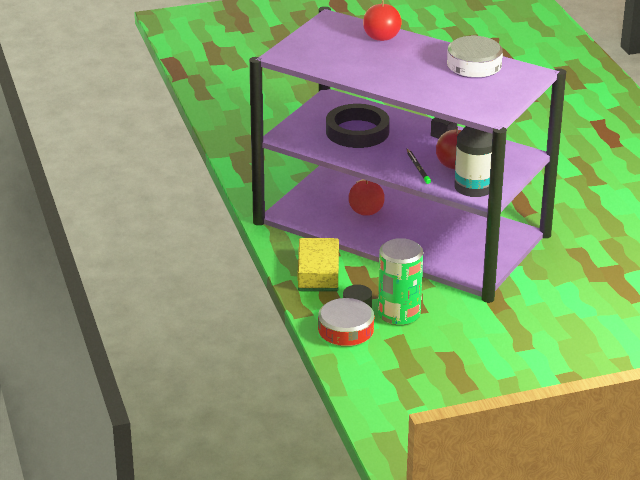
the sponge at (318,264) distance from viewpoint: 2.69 m
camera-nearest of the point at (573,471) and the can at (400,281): The point at (573,471)
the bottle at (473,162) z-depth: 2.59 m
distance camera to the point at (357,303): 2.60 m
